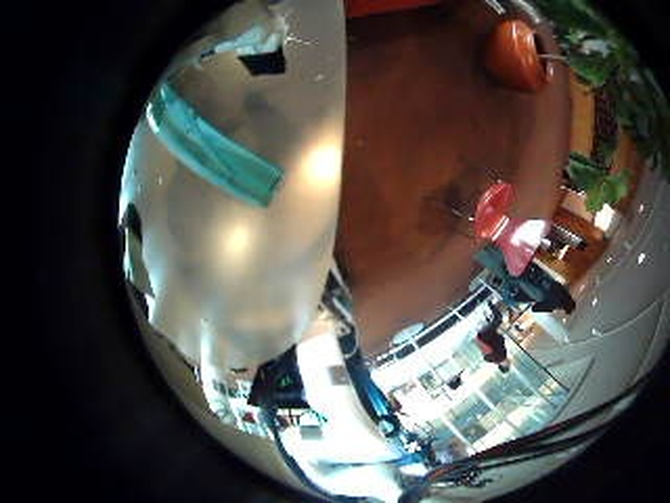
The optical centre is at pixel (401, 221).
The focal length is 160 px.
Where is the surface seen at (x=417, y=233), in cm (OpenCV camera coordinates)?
(13.3, 10.6, 137.0)

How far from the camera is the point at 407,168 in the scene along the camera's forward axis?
1.038 m

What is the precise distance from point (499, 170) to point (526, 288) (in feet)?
5.105

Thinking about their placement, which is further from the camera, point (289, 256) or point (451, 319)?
point (451, 319)

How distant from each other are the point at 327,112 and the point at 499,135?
5.899ft

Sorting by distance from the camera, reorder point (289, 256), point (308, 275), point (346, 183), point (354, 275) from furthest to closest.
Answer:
1. point (354, 275)
2. point (346, 183)
3. point (308, 275)
4. point (289, 256)

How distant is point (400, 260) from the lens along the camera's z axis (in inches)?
56.16

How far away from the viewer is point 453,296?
2553 millimetres

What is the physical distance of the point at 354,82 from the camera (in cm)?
63.7

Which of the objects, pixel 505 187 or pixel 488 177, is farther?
pixel 488 177

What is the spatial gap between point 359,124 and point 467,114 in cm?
88.1

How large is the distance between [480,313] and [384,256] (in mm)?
2882

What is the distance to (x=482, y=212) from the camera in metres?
0.953

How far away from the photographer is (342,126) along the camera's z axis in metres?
0.118

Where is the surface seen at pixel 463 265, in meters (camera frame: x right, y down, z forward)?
(0.887, 0.630, 2.144)

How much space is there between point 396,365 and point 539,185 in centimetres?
463.6

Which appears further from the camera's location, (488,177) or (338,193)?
(488,177)

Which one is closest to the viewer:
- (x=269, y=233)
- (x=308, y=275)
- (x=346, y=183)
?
(x=269, y=233)

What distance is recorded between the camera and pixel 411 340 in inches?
100.19

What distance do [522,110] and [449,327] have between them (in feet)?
12.422

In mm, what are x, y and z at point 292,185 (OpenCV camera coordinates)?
(-97, -32, 118)

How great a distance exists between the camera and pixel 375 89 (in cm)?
70.3

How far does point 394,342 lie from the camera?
93.89 inches
